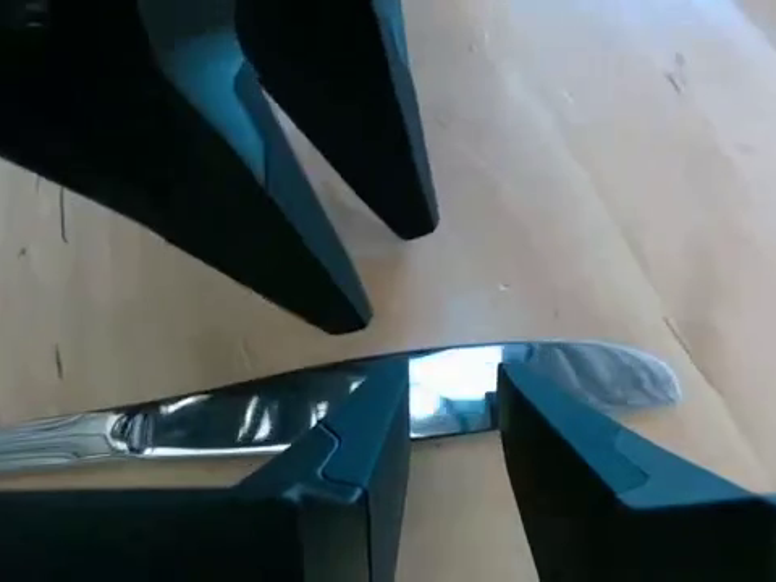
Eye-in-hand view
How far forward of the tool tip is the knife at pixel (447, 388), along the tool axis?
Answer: 0.8 centimeters
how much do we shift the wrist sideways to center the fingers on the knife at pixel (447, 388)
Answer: Left 0.2 centimeters
